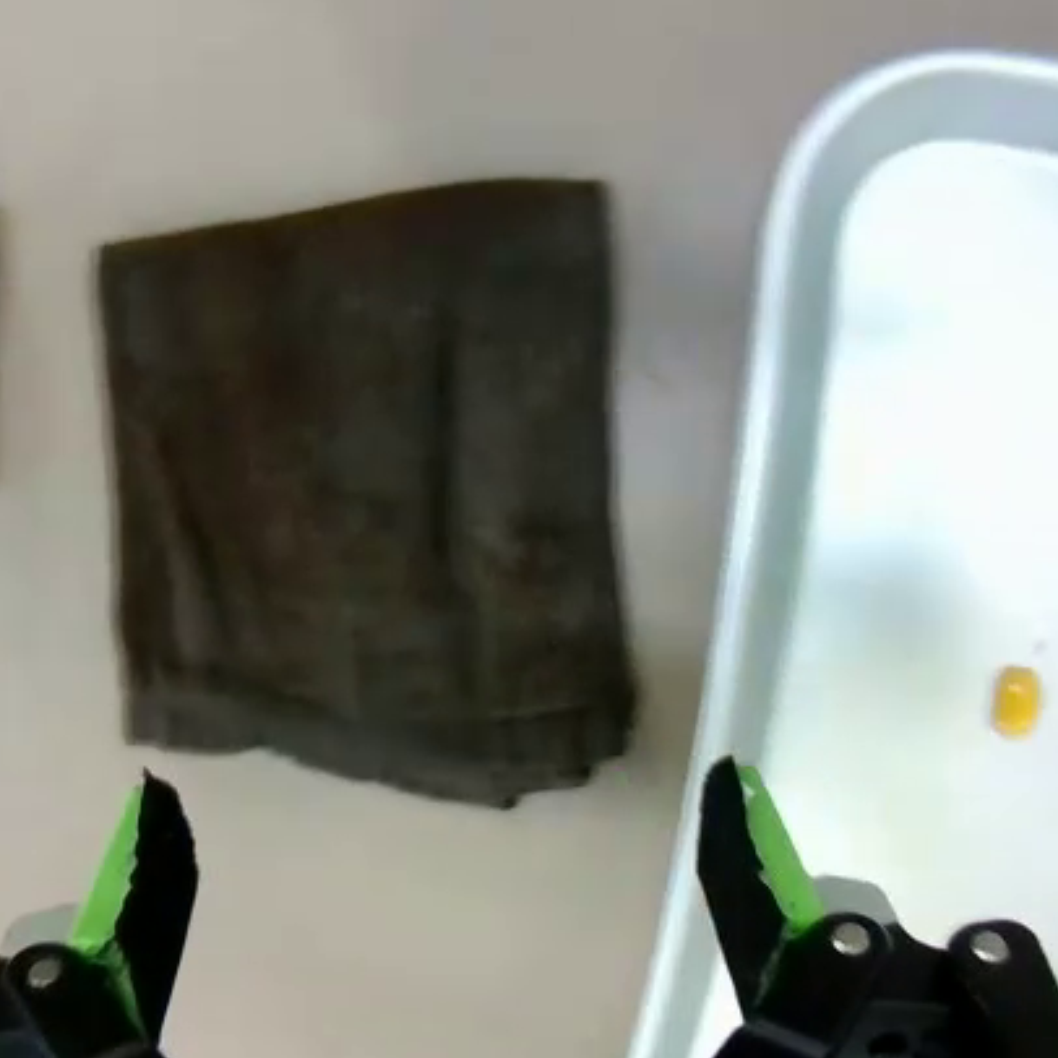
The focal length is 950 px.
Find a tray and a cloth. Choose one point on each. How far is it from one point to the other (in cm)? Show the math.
Tray: pixel (994, 402), depth ~ 19.9 cm
Cloth: pixel (368, 587), depth ~ 26.3 cm
Difference across the image ~ 16.0 cm
Depth difference = 26.3 - 19.9 = 6.4 cm
Distance = sqrt(difference across the image**2 + depth difference**2) = sqrt(16.0**2 + 6.4**2) = 17.2 cm
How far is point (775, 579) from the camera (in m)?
0.215
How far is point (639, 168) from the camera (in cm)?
23.2
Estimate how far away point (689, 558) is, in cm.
23.8
